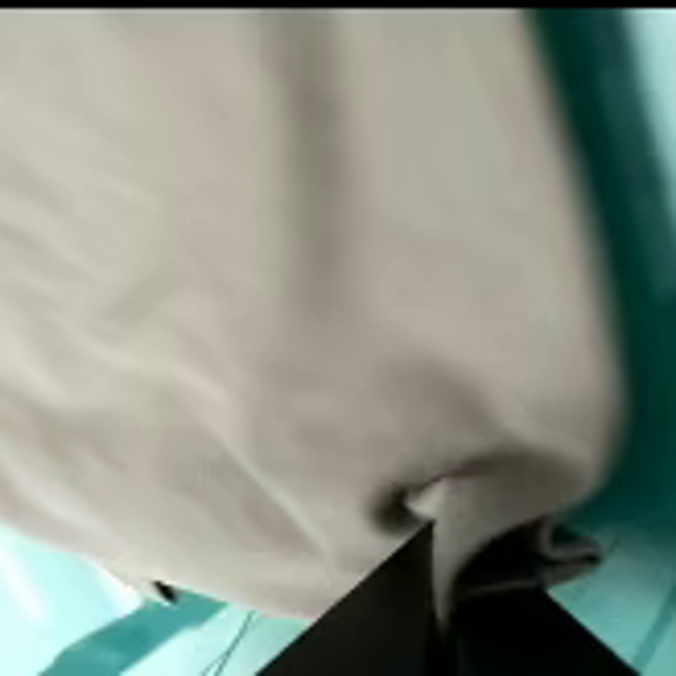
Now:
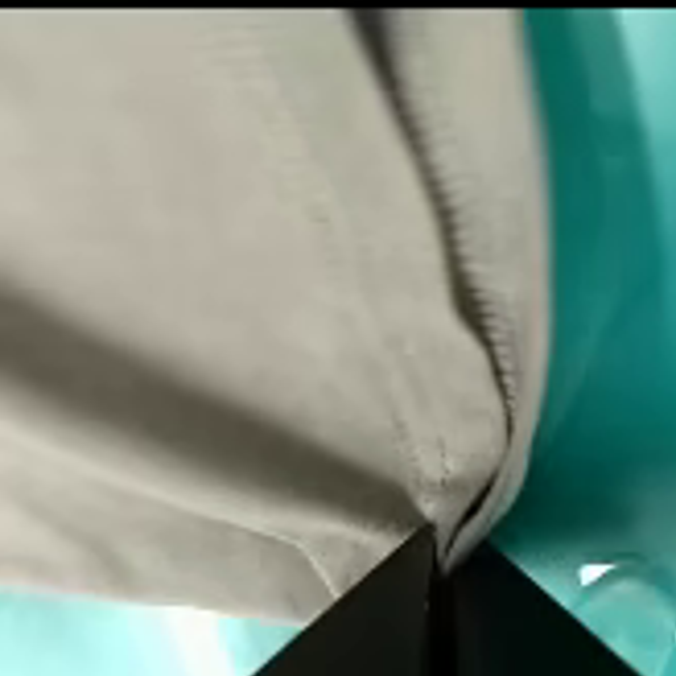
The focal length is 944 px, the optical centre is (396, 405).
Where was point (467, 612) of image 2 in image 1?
on the gripper
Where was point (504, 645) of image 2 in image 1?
on the gripper
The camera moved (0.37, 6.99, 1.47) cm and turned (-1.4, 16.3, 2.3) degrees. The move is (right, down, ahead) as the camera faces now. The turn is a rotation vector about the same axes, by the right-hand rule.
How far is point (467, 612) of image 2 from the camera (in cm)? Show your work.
Same point in image 1: it moves with the camera, so can't triangulate
Depth ≈ 13.0 cm
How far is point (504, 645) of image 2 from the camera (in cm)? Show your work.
Same point in image 1: it moves with the camera, so can't triangulate
Depth ≈ 11.7 cm
